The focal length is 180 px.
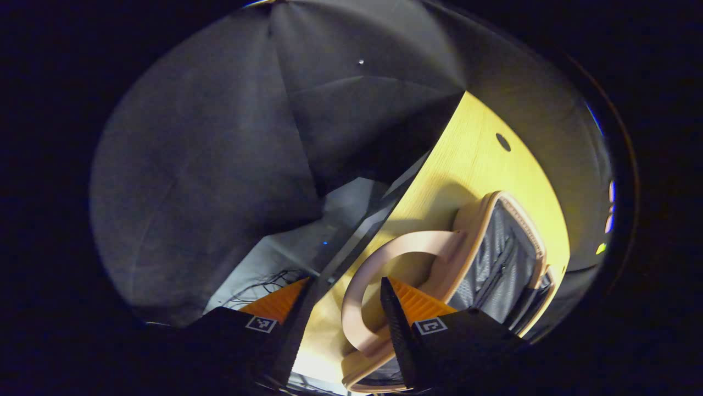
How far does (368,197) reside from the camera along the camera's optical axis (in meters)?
0.88

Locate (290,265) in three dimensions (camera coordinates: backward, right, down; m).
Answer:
(-0.769, -0.314, 0.348)

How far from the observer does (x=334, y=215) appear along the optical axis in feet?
2.76

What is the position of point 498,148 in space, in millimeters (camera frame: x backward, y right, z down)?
(-263, 299, -126)

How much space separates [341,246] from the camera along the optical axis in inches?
31.95

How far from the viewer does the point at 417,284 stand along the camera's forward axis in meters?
0.16

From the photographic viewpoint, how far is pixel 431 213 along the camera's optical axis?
0.635 feet

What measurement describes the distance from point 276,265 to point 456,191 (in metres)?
0.85

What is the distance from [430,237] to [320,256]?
2.419 ft

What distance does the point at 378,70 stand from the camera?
0.29m

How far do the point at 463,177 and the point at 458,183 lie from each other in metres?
0.02

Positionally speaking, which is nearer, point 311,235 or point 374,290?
point 374,290

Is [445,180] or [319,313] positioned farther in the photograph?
[445,180]

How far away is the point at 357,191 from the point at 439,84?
2.160 ft

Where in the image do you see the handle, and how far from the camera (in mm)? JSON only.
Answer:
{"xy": [379, 258], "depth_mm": 130}

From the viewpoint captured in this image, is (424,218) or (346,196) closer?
(424,218)

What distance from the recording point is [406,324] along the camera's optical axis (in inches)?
2.69

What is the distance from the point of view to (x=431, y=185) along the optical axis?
203 mm
